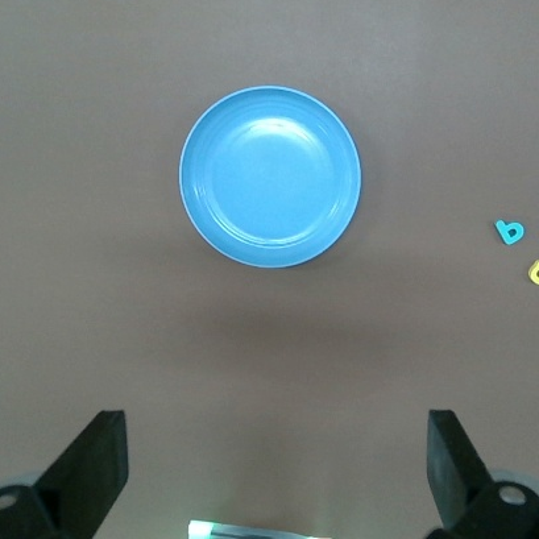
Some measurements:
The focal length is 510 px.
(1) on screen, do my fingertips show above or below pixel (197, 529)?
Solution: Above.
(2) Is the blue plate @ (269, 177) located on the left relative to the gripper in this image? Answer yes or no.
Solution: Yes.
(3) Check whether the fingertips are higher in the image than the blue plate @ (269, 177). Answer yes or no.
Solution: No.
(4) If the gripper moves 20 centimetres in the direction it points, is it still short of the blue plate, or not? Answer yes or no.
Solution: Yes.
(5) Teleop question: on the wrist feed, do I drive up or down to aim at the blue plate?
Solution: Up.
